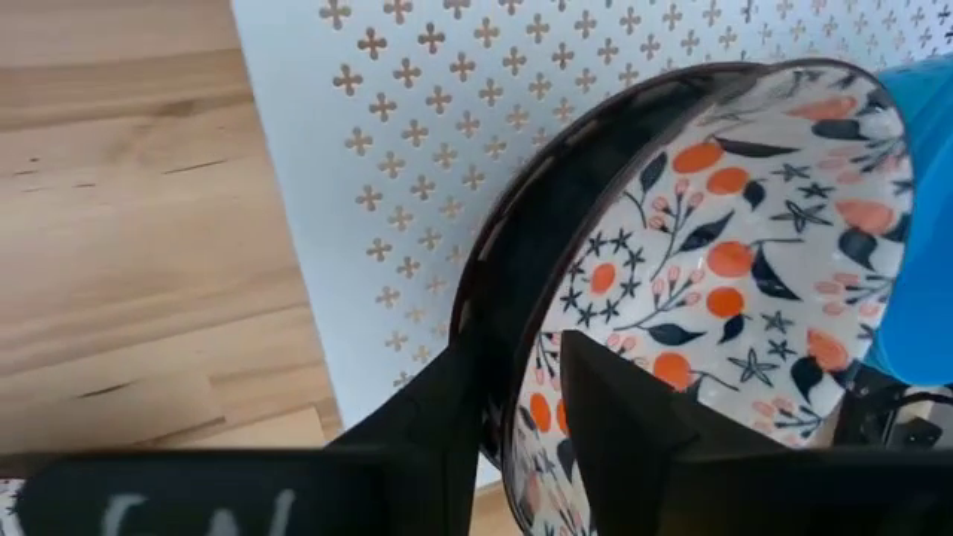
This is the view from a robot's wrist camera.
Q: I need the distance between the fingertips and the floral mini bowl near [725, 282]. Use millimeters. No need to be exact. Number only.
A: 93
